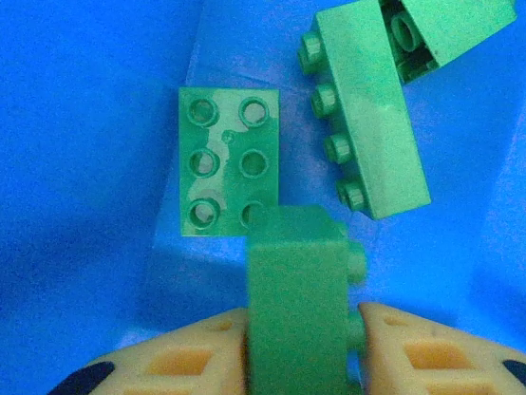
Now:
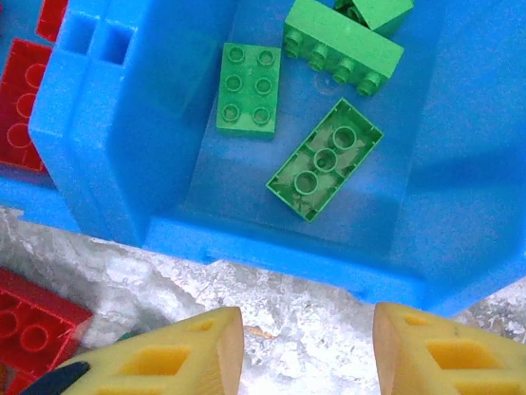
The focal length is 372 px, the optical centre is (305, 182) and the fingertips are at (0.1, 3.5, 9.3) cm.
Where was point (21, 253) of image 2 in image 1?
out of view
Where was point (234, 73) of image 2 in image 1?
[202, 146]
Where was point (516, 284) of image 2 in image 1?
out of view
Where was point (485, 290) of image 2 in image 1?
out of view
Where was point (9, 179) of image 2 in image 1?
out of view
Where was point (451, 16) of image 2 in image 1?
out of view
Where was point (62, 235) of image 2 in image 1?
out of view
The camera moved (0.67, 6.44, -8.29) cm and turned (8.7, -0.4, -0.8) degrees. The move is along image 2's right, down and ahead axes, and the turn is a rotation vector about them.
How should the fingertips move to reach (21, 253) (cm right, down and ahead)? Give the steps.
In image 1: out of view, so can't triangulate
Depth: about 20.6 cm
Right of the camera: about -15.9 cm
Down from the camera: about 3.9 cm
From the fingertips = (right, down, depth) - fingertips = (-15.9, 3.9, 20.6) - (0.1, 3.5, 9.3) = (-16.0, 0.4, 11.3) cm
Would the fingertips close on that exact spot? no
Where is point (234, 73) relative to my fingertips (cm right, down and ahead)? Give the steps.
In image 1: (202, 146)
Lens distortion: small
With the camera's turn undone = (202, 146) rotated by (-8.7, 0.4, 0.8) degrees = (205, 201)
Shift in y = 201 - 73 = 128 px
Pixels from centre = 201 - 182 = 19 px
Depth = (focal length * move down - pixels from centre * move ahead) / shift = (372 * 6.44 - 19 * (-8.29)) / 128 = (2395.68 - (-157.51)) / 128 = 2553.19 / 128 = 19.9 cm
Right of the camera = (x - centre x) * depth / focal length = (234 - 305) * 19.9 / 372 = -3.8 cm
Down from the camera = (y - centre y) * depth / focal length = (73 - 182) * 19.9 / 372 = -5.8 cm
From the fingertips = (right, down, depth) - fingertips = (-3.8, -5.8, 19.9) - (0.1, 3.5, 9.3) = (-3.9, -9.3, 10.6) cm
Would the fingertips close on that exact spot? no
